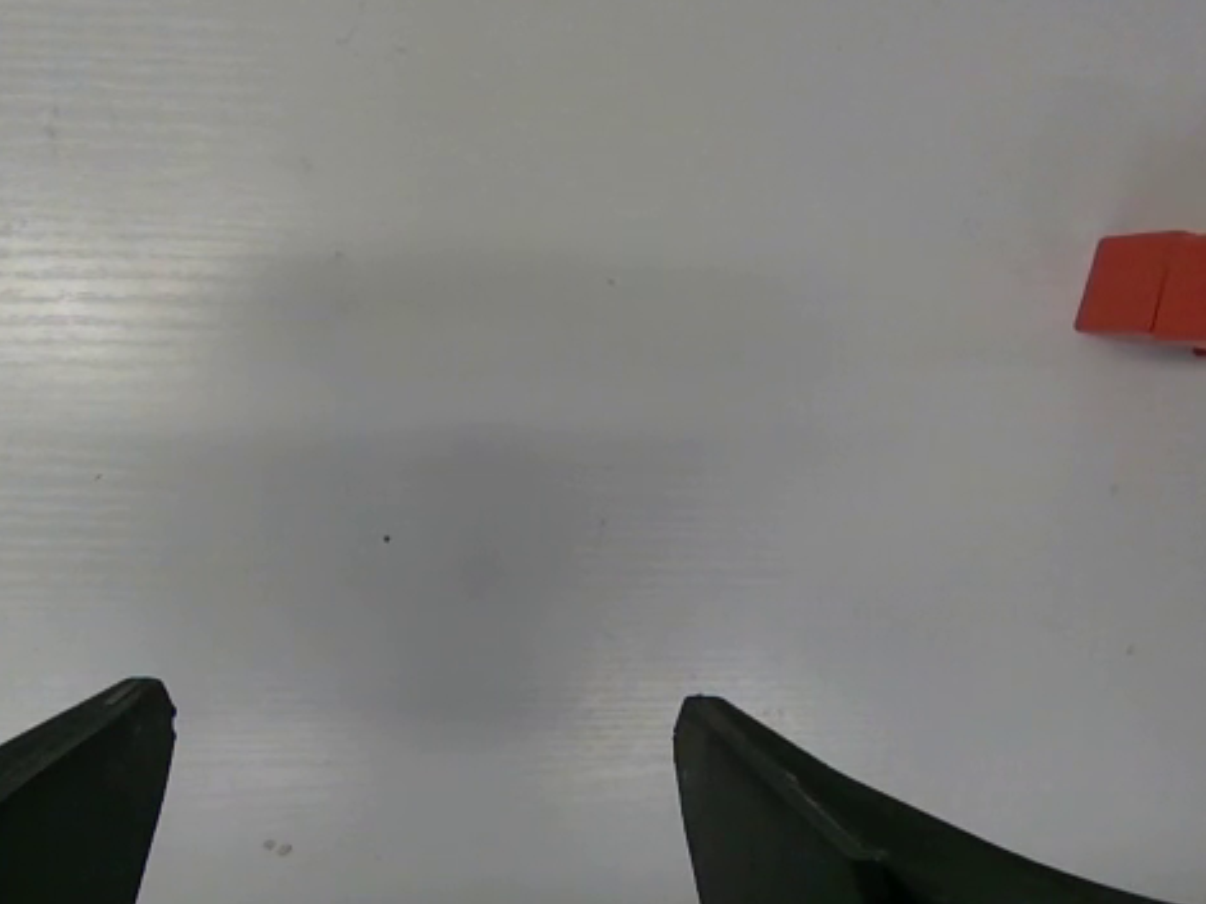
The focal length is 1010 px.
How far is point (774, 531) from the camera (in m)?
0.32
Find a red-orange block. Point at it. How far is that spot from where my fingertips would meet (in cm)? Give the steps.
Where the fingertips would meet: at (417, 708), depth ≈ 14.9 cm
Red-orange block: at (1133, 265), depth ≈ 30.7 cm
Forward = object depth - fingertip depth = 30.7 - 14.9 = 15.8 cm
Right of the fingertips ≈ 21.4 cm
Down from the fingertips ≈ -11.9 cm
Straight-line distance = √(forward² + right² + down²) = √(15.8² + 21.4² + (-11.9)²) = 29.1 cm
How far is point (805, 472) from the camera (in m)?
0.32
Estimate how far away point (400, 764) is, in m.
0.32
